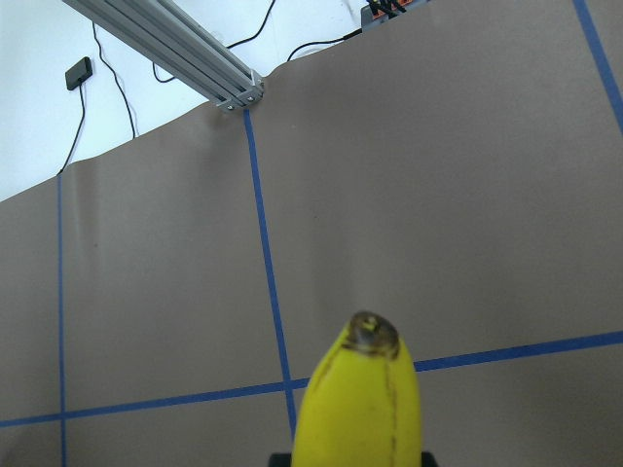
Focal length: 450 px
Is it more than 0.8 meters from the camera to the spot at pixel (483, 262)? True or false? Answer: False.
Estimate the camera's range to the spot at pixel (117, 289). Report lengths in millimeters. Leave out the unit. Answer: 672
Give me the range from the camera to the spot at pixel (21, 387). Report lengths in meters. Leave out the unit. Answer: 0.734
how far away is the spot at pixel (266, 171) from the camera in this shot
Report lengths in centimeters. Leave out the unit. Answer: 58.5
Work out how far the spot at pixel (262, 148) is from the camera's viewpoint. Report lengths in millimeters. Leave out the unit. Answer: 595
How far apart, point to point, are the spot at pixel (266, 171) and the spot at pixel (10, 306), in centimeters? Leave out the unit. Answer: 55.3
